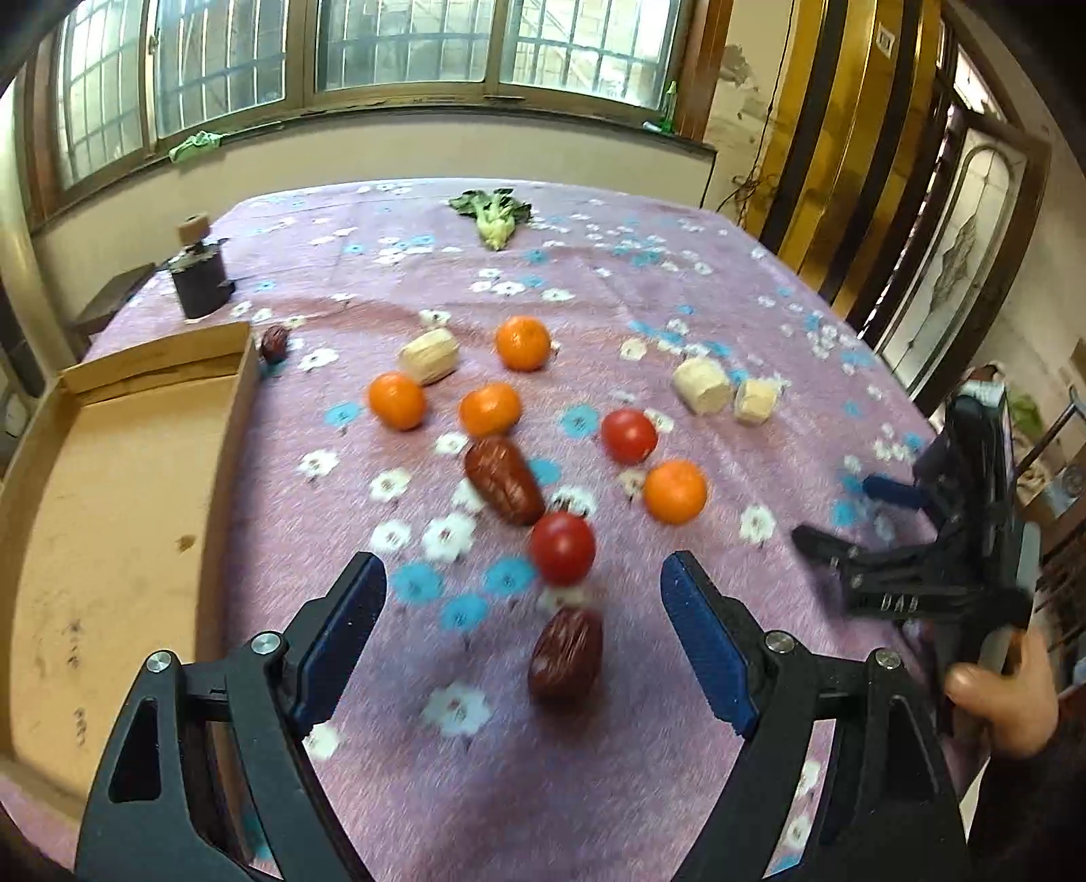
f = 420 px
1. Looking at the picture, what's the actual width of the tomato seen at [563, 540]? (in centimeters) Format: JSON
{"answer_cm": 2.8}
2. Along the viewing direction, how far away is the leafy green vegetable seen at [495, 212]? (in centimeters) Format: JSON
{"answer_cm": 42.7}
3. The tomato seen at [563, 540] to the dried red date seen at [567, 657], how far? (in centimeters) Format: JSON
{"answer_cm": 4.8}
